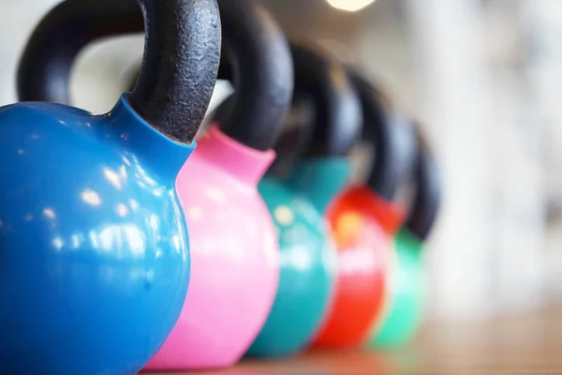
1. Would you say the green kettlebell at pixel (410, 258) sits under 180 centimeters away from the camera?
Yes
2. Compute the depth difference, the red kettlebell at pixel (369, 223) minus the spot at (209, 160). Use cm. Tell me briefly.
The gap is 21.2 centimeters.
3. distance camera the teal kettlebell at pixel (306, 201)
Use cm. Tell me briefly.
Somewhere near 94.3 centimeters.
